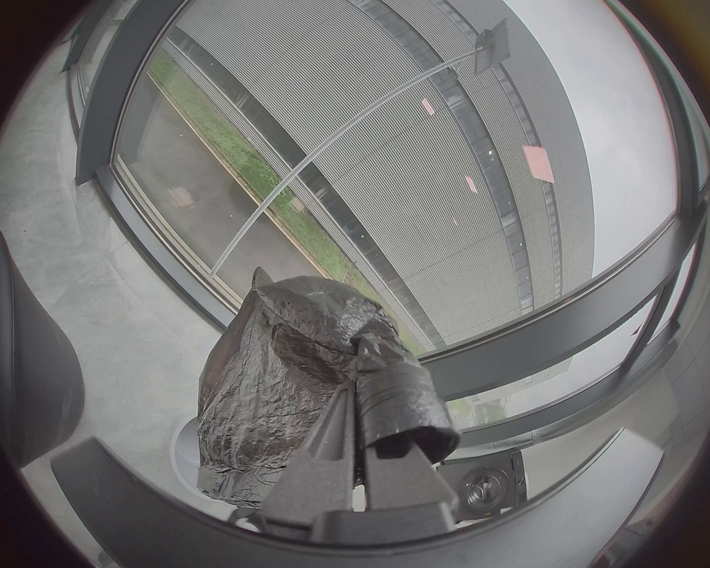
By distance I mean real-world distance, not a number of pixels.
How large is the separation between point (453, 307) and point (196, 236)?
81.8cm

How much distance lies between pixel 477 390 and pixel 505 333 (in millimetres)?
211

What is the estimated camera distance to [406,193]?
38.4 cm

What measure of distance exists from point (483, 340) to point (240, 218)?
85.2cm

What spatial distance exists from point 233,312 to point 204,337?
14.4 centimetres

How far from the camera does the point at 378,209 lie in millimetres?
411

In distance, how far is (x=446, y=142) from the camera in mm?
325

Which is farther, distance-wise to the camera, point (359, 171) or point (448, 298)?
point (448, 298)

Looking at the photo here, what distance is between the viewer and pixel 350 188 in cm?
39.4

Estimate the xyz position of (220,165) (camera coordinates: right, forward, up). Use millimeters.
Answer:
(-452, 496, 400)

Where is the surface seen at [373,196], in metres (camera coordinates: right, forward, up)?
(0.039, 0.395, 0.194)

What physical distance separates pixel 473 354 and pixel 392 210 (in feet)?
1.751

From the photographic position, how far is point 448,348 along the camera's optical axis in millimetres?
637

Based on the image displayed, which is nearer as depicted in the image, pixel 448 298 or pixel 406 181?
pixel 406 181

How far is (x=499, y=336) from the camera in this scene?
0.544m

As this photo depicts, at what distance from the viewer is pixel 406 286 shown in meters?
0.524

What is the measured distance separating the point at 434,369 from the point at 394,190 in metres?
0.594

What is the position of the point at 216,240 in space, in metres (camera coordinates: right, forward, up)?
(-0.411, 0.485, 0.133)

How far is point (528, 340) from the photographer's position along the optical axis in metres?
0.468

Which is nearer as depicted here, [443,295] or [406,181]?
[406,181]

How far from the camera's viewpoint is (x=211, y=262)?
53.4 cm
